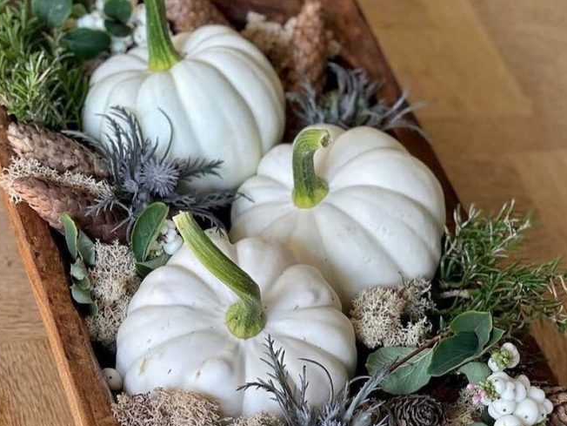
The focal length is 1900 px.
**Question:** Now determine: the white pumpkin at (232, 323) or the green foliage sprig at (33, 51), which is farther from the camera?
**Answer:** green foliage sprig

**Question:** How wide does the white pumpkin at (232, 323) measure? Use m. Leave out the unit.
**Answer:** 0.114

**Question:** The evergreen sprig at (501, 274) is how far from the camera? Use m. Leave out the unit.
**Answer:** 1.023

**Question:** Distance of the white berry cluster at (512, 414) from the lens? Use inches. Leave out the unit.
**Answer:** 37.2

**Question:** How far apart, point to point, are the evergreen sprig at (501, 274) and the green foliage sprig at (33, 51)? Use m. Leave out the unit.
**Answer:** 0.316

